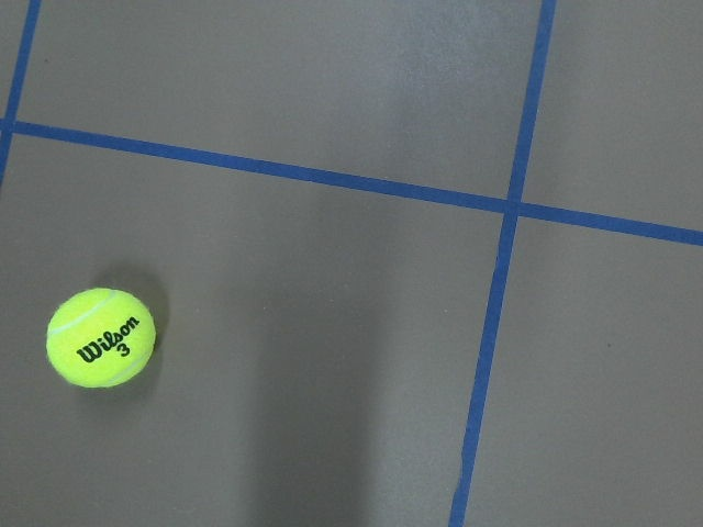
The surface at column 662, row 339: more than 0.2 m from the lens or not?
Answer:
yes
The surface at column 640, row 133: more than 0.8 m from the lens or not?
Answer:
no
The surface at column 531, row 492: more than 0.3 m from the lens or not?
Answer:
yes
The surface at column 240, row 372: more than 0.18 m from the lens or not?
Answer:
yes
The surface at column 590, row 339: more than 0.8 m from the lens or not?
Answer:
no
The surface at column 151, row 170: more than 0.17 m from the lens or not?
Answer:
yes
